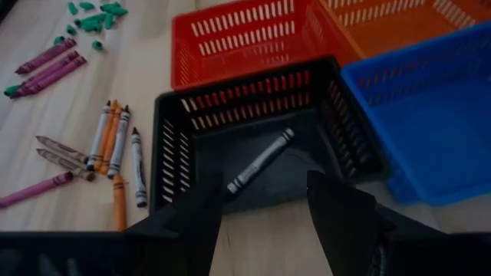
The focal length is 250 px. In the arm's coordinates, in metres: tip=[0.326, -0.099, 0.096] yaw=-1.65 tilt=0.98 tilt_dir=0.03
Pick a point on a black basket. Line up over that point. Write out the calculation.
Black basket: at (176, 153)
Spot straight below the gripper: (282, 240)
Error right in the picture ≈ -0.084 m
Error up in the picture ≈ 0.067 m
Picture right, in the arm's axes = (cos(yaw), sin(yaw)) = (cos(-1.65), sin(-1.65)) = (-0.079, -0.997)
Picture up, in the arm's axes = (-sin(yaw), cos(yaw)) = (0.997, -0.079)
Move = error right × picture right + error up × picture up = -0.084 × (-0.079, -0.997) + 0.067 × (0.997, -0.079) = (0.073, 0.078) m
Goal = tip + move = (0.326, -0.099) + (0.073, 0.078) = (0.399, -0.021) m
Distance to move = √(0.073² + 0.078²) = 0.107 m
Already lined up (within 0.02 m)? 0.107 ≥ 0.02, so no
